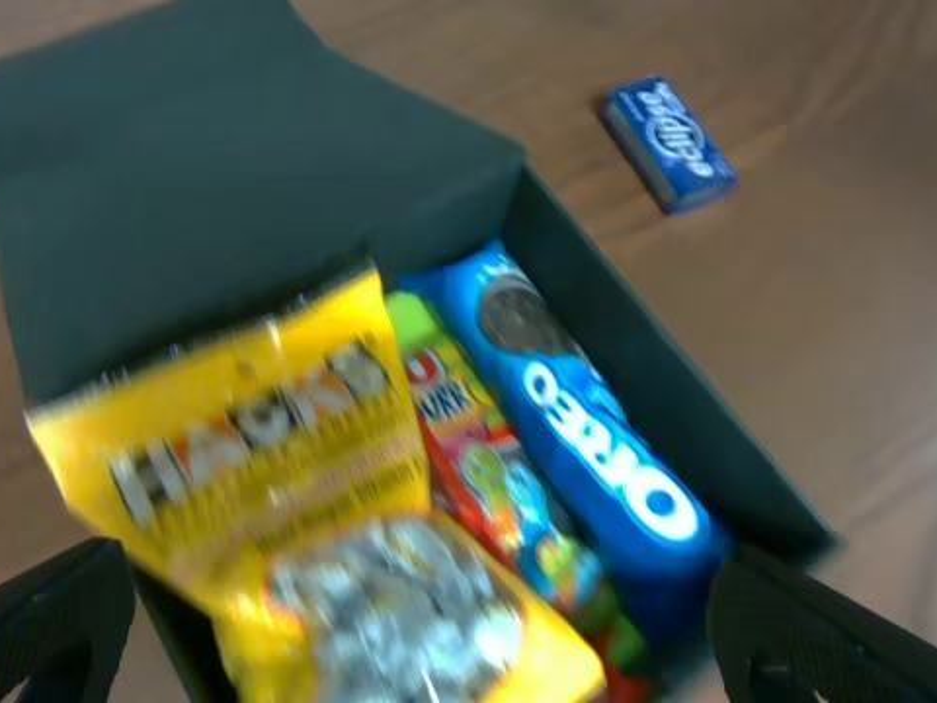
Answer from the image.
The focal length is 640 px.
Input: the small blue packet @ (682, 166) how wide
(1) 0.029 m (2) 0.042 m
Output: 2
Input: What's the straight distance from the yellow packet @ (241, 461) over to the small blue packet @ (682, 166)?
(1) 0.278 m (2) 0.443 m (3) 0.706 m
Output: 1
Input: How long is the small blue packet @ (682, 166)?
(1) 0.080 m (2) 0.018 m (3) 0.038 m
Output: 1
